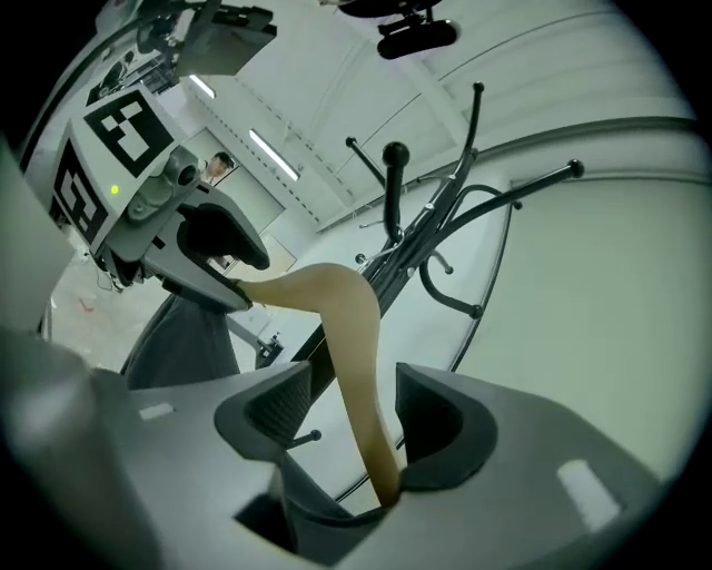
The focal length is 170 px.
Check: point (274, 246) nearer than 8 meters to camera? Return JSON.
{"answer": true}
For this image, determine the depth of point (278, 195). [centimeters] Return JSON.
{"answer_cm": 379.4}
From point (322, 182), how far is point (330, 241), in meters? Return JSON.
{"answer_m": 0.976}
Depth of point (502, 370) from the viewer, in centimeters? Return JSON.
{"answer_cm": 37.4}
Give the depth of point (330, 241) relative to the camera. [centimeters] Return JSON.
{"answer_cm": 263.0}
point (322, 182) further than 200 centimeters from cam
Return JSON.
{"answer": true}
